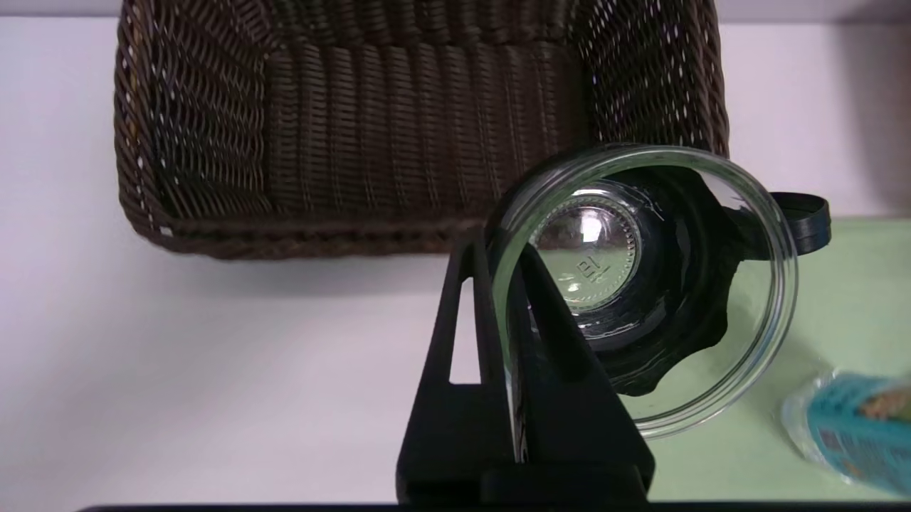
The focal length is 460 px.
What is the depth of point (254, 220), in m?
0.219
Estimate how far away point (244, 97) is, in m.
0.298
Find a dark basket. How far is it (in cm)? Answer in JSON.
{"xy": [333, 125], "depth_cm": 31.8}
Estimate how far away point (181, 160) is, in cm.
23.9
